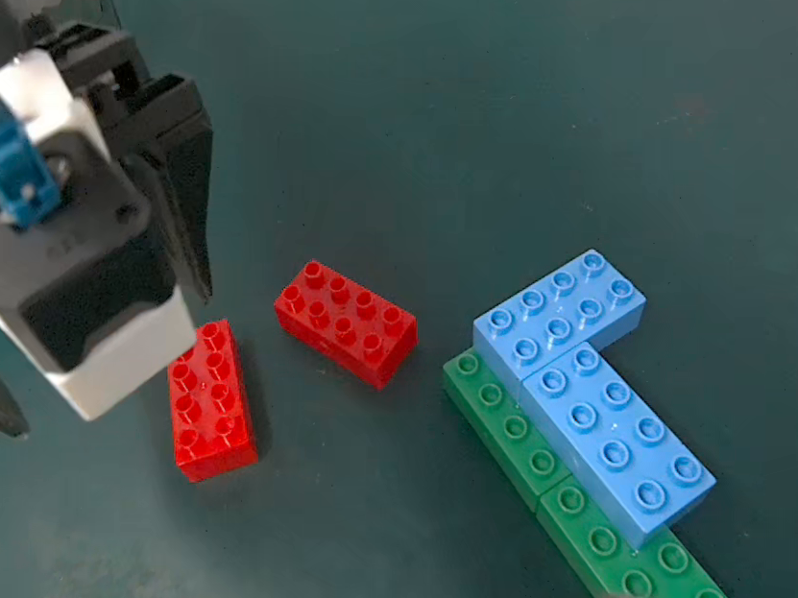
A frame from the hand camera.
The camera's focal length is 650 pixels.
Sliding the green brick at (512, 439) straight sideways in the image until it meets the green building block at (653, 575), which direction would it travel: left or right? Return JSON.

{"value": "right"}

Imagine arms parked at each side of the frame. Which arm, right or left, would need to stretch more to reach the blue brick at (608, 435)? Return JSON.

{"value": "left"}

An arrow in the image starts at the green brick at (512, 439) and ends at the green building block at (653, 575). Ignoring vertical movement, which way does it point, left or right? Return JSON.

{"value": "right"}

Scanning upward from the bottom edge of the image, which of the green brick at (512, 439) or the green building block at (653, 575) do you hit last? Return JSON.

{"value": "the green brick"}

